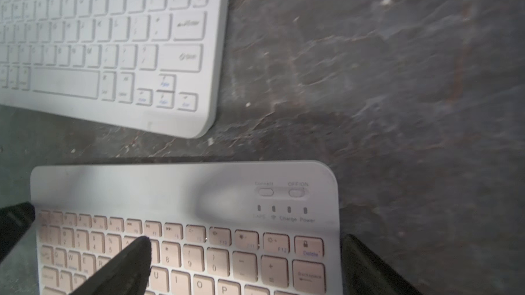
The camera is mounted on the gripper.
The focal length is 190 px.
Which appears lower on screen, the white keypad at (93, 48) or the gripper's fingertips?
The gripper's fingertips are lower in the camera image.

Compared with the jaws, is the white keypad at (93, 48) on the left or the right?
Left, judging by the image.

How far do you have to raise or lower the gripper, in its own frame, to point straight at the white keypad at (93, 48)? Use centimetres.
The gripper should go 8.1 centimetres up.

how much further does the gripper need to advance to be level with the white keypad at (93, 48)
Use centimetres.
Something like 9.6 centimetres.

